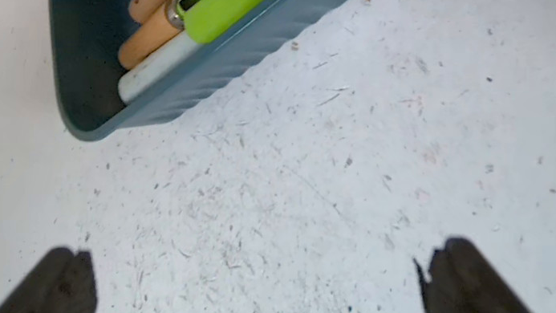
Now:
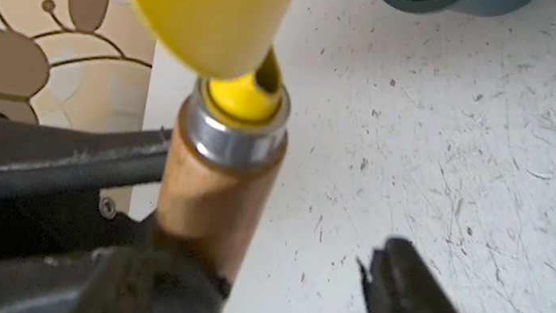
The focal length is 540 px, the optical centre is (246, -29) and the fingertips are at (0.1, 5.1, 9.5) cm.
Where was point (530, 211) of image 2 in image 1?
[178, 282]
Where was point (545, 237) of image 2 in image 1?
[184, 303]
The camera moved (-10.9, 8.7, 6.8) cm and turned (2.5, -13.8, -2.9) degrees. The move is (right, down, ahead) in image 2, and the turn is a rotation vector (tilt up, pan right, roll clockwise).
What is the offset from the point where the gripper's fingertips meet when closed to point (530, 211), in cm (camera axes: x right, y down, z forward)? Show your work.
Same point in image 1: (178, 282)
Lens distortion: small
Corrected for the turn = (178, 282) rotated by (-2.5, 13.8, 2.9) degrees = (292, 312)
Parallax in x = 292 - 530 = -238 px
Pixels from centre = 292 - 246 = 46 px
Depth = (focal length * move right - pixels from centre * move ahead) / parallax = (540 * (-10.9) - 46 * 6.8) / (-238) = (-5886 - 312.8) / (-238) = -6198.8 / (-238) = 26.0 cm
Right of the camera ~ 13.6 cm
Down from the camera ~ 10.9 cm
Offset = (right, down, depth) - fingertips = (13.6, 10.9, 26.0) - (0.1, 5.1, 9.5) = (13.5, 5.8, 16.5) cm
Between the fingers? no
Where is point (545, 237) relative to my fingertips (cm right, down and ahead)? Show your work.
Same point in image 1: (184, 303)
Lens distortion: small
Corrected for the turn = (184, 303) rotated by (-2.5, 13.8, 2.9) degrees = (297, 335)
Parallax in x = 297 - 545 = -248 px
Pixels from centre = 297 - 246 = 51 px
Depth = (focal length * move right - pixels from centre * move ahead) / parallax = (540 * (-10.9) - 51 * 6.8) / (-248) = (-5886 - 346.8) / (-248) = -6232.8 / (-248) = 25.1 cm
Right of the camera ~ 13.9 cm
Down from the camera ~ 11.6 cm
Offset = (right, down, depth) - fingertips = (13.9, 11.6, 25.1) - (0.1, 5.1, 9.5) = (13.8, 6.5, 15.6) cm
Between the fingers? no
